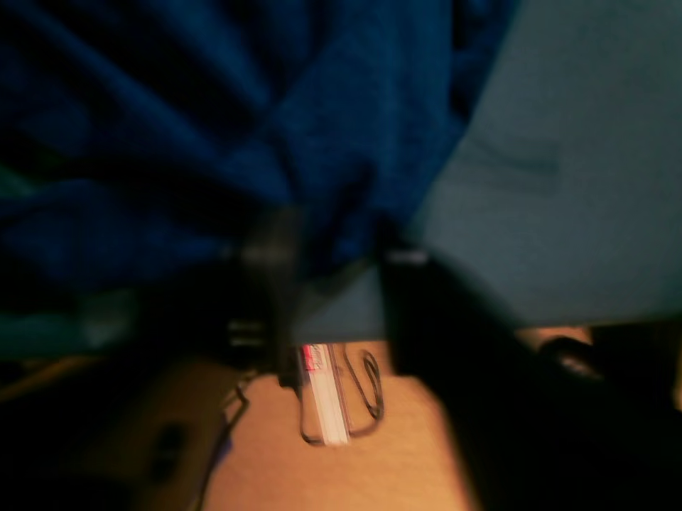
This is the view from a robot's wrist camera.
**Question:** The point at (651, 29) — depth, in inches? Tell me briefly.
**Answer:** Looking through the camera, the point at (651, 29) is about 5.5 in away.

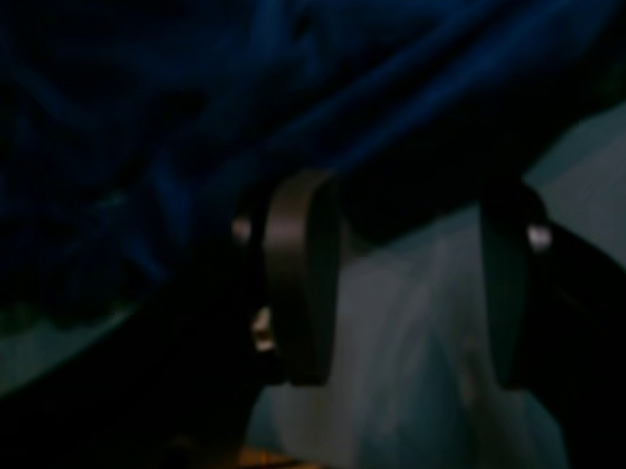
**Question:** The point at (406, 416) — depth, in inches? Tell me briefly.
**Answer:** Looking through the camera, the point at (406, 416) is about 6.0 in away.

